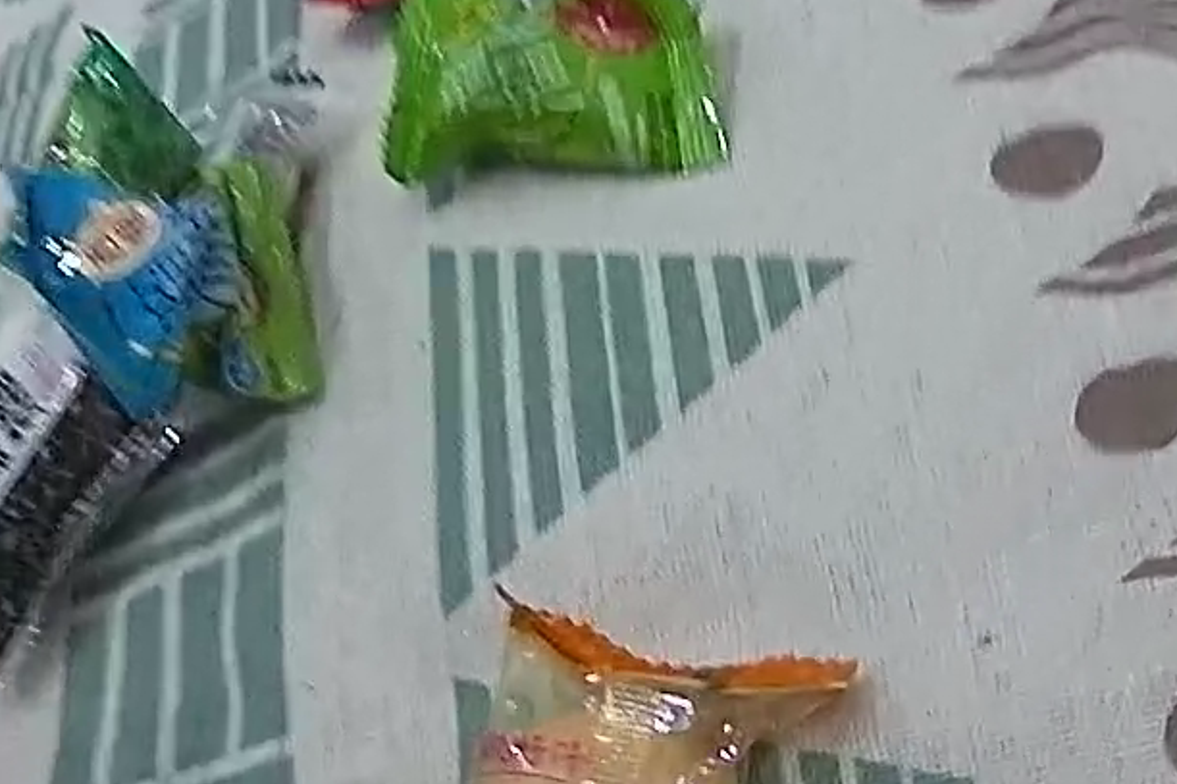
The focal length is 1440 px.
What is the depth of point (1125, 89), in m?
0.197
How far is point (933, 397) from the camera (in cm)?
19.2
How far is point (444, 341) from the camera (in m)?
0.242
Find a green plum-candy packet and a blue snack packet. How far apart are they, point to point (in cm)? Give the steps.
Green plum-candy packet: pixel (594, 78), depth ≈ 23.1 cm
Blue snack packet: pixel (133, 278), depth ≈ 22.5 cm
Difference across the image ≈ 8.3 cm
Depth difference = 23.1 - 22.5 = 0.6 cm
Total distance = √(difference across the image² + depth difference²) = √(8.3² + 0.6²) = 8.3 cm
